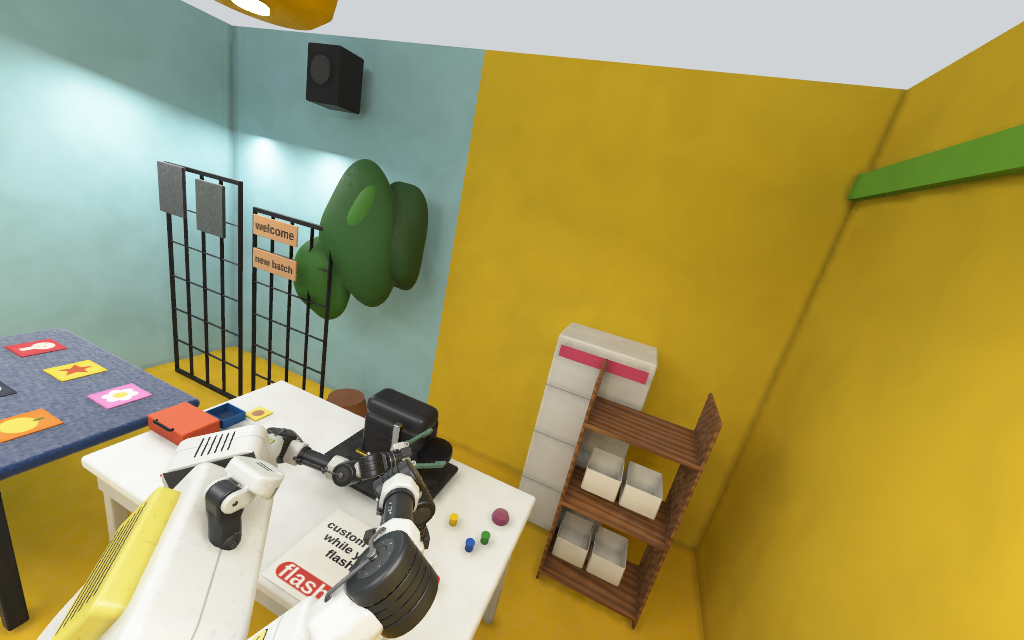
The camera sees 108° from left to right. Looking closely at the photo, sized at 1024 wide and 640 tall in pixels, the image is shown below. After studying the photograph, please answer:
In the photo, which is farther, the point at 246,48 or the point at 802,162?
the point at 246,48

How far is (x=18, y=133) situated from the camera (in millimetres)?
2215

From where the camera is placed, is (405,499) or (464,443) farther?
(464,443)

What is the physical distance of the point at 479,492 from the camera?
5.357ft

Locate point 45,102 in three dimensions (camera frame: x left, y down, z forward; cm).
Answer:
(280.8, -130.9, 227.2)

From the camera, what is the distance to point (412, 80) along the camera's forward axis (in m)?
2.57

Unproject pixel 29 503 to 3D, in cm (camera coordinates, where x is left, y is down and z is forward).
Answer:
(245.6, 93.4, 192.2)

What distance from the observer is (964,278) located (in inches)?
42.93

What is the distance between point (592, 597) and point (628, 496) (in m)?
0.62

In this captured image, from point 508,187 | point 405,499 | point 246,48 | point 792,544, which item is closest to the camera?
point 405,499

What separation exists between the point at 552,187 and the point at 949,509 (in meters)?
2.12

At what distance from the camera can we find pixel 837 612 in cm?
116.3

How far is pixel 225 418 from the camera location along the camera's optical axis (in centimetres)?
173.0

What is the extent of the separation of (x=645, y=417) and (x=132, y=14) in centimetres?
412.7

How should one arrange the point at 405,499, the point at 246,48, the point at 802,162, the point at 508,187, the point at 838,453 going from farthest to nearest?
the point at 246,48, the point at 508,187, the point at 802,162, the point at 838,453, the point at 405,499

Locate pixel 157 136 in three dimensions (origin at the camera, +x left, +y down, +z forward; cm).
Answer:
(262.5, -135.9, 279.6)

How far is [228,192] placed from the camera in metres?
3.35

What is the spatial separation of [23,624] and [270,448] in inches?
63.14

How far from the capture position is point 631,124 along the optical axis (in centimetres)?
215.6

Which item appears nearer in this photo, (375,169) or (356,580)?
(356,580)

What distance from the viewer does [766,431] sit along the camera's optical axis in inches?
80.52

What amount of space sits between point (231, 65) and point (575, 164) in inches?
118.86

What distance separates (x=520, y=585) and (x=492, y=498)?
0.82 meters
